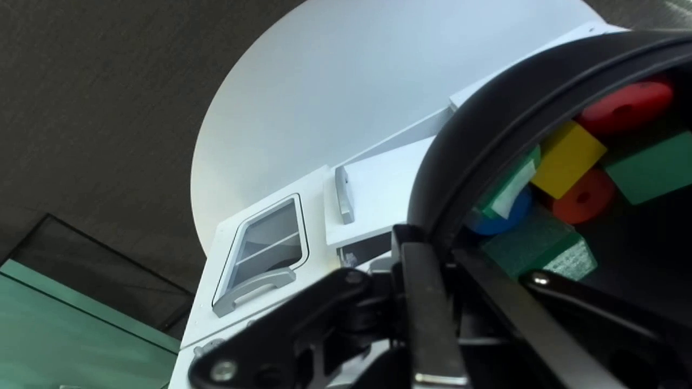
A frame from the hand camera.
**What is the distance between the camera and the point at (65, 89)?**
1454 mm.

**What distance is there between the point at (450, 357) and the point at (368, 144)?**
720 mm.

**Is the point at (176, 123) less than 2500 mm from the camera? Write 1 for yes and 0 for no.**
1

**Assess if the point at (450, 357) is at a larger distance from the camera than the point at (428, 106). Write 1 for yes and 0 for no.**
0

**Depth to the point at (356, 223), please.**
492 mm.

